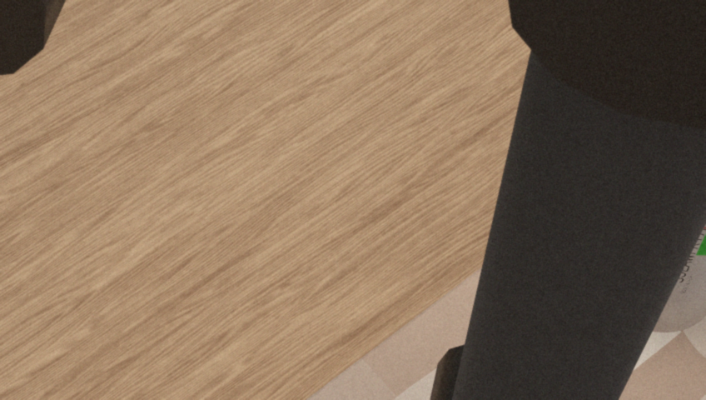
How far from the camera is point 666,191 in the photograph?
384 mm

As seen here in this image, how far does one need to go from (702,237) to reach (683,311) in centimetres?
9.0

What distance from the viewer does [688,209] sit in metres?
0.401

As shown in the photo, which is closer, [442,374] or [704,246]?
[442,374]

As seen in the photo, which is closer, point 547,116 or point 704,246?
point 547,116

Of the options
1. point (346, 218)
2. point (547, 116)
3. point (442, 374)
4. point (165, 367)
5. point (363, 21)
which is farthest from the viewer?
point (363, 21)

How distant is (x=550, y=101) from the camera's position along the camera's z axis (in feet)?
1.243

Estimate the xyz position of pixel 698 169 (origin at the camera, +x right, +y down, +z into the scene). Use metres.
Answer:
(0.101, -0.009, 0.380)

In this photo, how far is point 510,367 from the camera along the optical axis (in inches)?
20.03

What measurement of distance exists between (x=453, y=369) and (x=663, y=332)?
0.202m

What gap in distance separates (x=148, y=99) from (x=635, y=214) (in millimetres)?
1373

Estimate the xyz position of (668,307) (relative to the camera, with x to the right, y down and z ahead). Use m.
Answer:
(0.191, 0.065, 0.792)

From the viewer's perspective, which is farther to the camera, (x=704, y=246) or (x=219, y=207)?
(x=219, y=207)

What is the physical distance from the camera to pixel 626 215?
1.304 feet

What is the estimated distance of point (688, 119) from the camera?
1.077 feet

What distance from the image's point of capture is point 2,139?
168.0 centimetres

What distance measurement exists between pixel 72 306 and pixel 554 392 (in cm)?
112.3

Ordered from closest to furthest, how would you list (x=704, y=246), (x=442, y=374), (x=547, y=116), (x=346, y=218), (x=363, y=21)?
(x=547, y=116), (x=442, y=374), (x=704, y=246), (x=346, y=218), (x=363, y=21)

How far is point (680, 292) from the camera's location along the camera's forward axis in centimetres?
77.5

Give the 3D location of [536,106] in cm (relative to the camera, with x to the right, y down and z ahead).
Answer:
(5.5, -2.8, 38.9)

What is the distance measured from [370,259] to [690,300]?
0.827 m

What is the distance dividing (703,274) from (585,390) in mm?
275

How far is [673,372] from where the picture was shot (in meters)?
0.805
